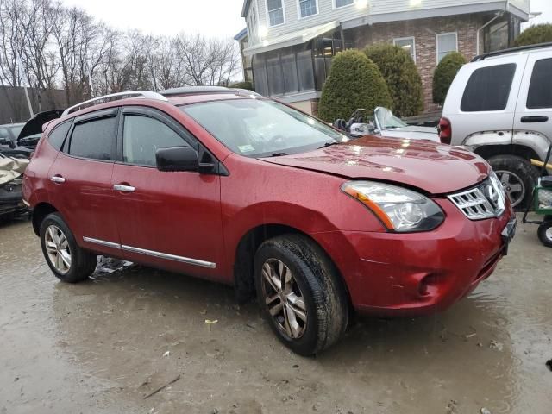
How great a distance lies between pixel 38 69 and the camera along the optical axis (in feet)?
116

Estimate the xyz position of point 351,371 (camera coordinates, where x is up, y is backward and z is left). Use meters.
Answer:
(-0.98, -2.67, -0.45)

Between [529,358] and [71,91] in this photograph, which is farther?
[71,91]

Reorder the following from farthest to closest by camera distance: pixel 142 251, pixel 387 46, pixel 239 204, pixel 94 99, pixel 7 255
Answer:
1. pixel 387 46
2. pixel 7 255
3. pixel 94 99
4. pixel 142 251
5. pixel 239 204

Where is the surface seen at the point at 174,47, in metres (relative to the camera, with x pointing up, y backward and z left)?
(16.35, -46.16, 10.41)

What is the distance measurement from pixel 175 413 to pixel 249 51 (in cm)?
2039

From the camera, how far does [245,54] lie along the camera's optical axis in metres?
21.4

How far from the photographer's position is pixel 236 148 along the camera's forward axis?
3.12 meters

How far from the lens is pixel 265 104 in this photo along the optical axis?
155 inches

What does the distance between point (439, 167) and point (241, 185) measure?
48.0 inches

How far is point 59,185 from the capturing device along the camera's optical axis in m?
4.25

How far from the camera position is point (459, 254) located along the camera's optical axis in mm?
2344

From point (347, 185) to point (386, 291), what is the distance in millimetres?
613

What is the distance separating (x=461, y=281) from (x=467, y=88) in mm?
4043

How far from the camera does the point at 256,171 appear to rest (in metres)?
2.87

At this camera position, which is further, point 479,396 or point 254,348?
point 254,348

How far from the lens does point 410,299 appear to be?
7.82 feet

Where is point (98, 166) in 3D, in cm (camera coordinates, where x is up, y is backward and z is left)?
(35, -389, 153)

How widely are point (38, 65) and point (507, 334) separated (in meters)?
39.8

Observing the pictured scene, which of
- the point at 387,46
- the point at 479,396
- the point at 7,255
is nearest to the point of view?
the point at 479,396

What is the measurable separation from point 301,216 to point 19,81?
134 ft

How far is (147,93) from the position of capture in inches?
147

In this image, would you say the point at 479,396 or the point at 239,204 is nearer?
the point at 479,396
